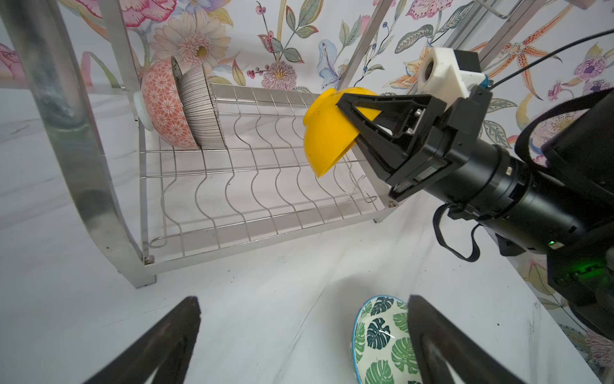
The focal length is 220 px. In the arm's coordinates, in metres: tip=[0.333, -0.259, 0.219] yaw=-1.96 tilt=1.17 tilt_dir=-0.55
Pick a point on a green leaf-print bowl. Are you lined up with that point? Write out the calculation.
Green leaf-print bowl: at (382, 343)
Going straight down, the gripper lands at: (243, 346)
Offset right in the picture ≈ 0.184 m
Offset up in the picture ≈ 0.005 m
Picture right, in the arm's axes = (cos(yaw), sin(yaw)) = (cos(-1.96), sin(-1.96)) = (-0.379, -0.925)
Picture up, in the arm's axes = (-sin(yaw), cos(yaw)) = (0.925, -0.379)
Move = offset right × picture right + offset up × picture up = 0.184 × (-0.379, -0.925) + 0.005 × (0.925, -0.379) = (-0.065, -0.172) m
Goal = tip + move = (0.333, -0.259) + (-0.065, -0.172) = (0.268, -0.431) m
Length of the move = √((-0.065)² + (-0.172)²) = 0.184 m
Lined up (within 0.02 m)? 0.184 ≥ 0.02, so no
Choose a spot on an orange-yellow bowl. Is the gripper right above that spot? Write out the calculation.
Orange-yellow bowl: at (326, 140)
Going straight down, the gripper lands at: (243, 346)
Offset right in the picture ≈ 0.030 m
Offset up in the picture ≈ 0.139 m
Picture right, in the arm's axes = (cos(yaw), sin(yaw)) = (cos(-1.96), sin(-1.96)) = (-0.379, -0.925)
Picture up, in the arm's axes = (-sin(yaw), cos(yaw)) = (0.925, -0.379)
Move = offset right × picture right + offset up × picture up = 0.030 × (-0.379, -0.925) + 0.139 × (0.925, -0.379) = (0.117, -0.080) m
Goal = tip + move = (0.333, -0.259) + (0.117, -0.080) = (0.450, -0.339) m
Length of the move = √(0.117² + (-0.080)²) = 0.142 m
Lined up (within 0.02 m)? 0.142 ≥ 0.02, so no
